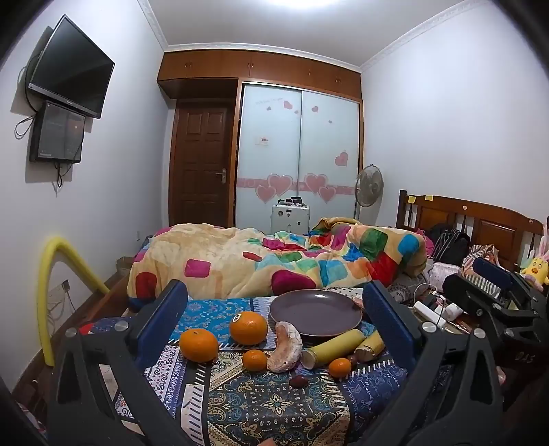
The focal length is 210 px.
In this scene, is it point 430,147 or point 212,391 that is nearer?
point 212,391

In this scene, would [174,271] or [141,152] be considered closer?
[174,271]

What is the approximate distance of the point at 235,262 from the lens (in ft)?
2.458

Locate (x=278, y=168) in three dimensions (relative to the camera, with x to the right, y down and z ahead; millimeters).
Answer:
(39, -579, 2265)

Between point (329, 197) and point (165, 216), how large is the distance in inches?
87.06

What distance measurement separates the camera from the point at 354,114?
2.267m

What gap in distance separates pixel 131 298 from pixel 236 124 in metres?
1.972

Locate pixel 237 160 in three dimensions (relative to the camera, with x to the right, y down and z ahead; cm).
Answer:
(-40.5, -65.8, 218.4)

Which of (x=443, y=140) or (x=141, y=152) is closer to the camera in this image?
(x=443, y=140)

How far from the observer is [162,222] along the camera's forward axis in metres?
2.698

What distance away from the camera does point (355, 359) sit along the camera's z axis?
0.255 m

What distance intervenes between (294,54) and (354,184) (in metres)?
1.795

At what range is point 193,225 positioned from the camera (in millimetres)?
1024

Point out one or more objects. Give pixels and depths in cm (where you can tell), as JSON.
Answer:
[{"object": "yellow foam tube", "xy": [43, 286]}, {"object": "empty purple plate", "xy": [316, 314], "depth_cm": 41.3}, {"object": "colourful patchwork quilt", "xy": [275, 257], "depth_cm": 78.3}]

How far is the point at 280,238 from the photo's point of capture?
1.308 m

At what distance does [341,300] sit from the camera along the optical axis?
45.4 centimetres

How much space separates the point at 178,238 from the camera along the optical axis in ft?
2.717

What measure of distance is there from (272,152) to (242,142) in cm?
34.6
